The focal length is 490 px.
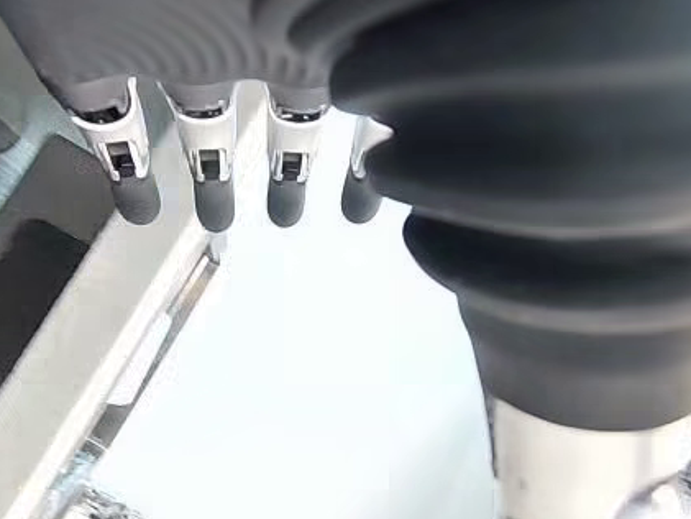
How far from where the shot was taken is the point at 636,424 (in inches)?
3.02

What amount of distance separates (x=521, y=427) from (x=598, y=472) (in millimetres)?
12

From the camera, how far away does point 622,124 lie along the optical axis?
0.058 meters

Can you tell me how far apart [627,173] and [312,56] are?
1.88 inches

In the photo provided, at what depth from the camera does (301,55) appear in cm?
8.1

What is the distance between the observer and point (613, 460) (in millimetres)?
81

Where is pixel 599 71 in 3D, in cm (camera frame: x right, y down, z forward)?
(2.6, -1.9, 5.5)

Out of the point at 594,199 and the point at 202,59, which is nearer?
the point at 594,199

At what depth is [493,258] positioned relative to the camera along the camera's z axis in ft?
0.225

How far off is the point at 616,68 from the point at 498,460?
0.075 m

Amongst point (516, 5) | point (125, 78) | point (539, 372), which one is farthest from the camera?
point (125, 78)

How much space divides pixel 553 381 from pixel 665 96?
0.039 meters

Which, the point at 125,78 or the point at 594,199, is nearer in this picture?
the point at 594,199

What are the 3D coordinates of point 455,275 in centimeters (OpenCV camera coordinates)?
(1.6, 0.2, 7.4)

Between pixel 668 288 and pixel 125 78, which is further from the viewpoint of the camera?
pixel 125 78

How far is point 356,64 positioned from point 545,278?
0.038 metres

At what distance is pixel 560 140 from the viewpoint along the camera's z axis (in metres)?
0.059

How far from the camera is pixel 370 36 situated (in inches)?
2.55

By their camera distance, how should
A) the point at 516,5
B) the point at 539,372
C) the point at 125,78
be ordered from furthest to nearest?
the point at 125,78 > the point at 539,372 > the point at 516,5

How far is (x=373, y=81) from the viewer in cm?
6.8

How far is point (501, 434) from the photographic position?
0.318 feet

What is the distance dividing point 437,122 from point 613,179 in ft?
0.069

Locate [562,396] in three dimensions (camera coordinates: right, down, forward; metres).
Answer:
(0.031, 0.020, 0.075)
